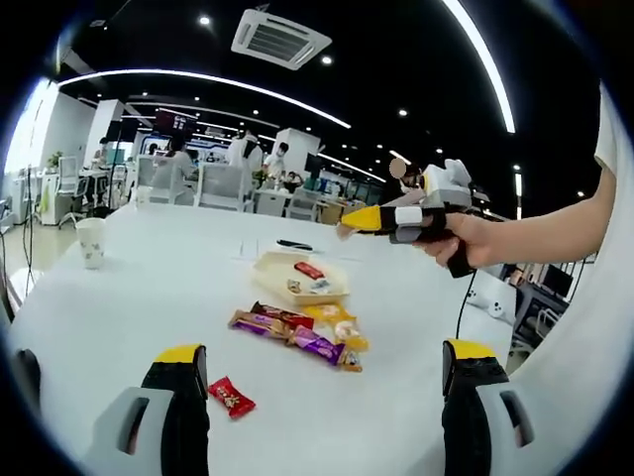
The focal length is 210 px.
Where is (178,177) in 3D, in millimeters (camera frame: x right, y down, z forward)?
(-1372, -672, 1593)

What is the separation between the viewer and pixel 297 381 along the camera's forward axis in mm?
205

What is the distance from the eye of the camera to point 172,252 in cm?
40.1

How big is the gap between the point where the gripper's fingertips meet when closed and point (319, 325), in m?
0.21

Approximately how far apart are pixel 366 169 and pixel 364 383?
542.3cm

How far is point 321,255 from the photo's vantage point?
2.263 ft

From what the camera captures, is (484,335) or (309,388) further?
(484,335)

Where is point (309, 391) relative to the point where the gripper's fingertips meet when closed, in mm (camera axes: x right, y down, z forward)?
(-11, 110, 70)

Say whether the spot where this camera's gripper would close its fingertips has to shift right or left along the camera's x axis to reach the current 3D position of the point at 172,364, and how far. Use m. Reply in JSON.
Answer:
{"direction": "left", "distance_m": 0.066}

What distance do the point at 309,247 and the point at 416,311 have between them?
0.40 m

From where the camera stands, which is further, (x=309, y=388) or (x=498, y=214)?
(x=498, y=214)

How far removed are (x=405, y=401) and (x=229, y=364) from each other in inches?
8.66

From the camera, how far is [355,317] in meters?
0.35

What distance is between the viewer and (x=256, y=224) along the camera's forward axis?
853 mm

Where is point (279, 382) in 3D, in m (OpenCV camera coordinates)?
(-0.047, 0.151, 0.197)

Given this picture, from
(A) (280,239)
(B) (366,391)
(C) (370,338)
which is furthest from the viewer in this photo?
(A) (280,239)

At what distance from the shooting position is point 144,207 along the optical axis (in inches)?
25.19

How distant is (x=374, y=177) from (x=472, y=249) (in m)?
5.28

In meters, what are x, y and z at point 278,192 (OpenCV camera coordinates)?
(-0.634, -0.802, 3.001)

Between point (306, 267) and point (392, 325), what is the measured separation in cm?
24.8

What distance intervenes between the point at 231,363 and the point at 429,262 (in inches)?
45.36

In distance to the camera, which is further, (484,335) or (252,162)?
(252,162)

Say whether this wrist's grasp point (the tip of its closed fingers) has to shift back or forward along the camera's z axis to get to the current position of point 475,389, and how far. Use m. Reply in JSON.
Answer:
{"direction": "back", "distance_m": 0.075}

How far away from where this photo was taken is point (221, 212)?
916mm

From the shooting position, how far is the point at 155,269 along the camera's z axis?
1.024 ft

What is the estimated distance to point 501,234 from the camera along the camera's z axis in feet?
0.64

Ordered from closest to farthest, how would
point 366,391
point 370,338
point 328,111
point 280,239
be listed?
point 366,391, point 370,338, point 280,239, point 328,111
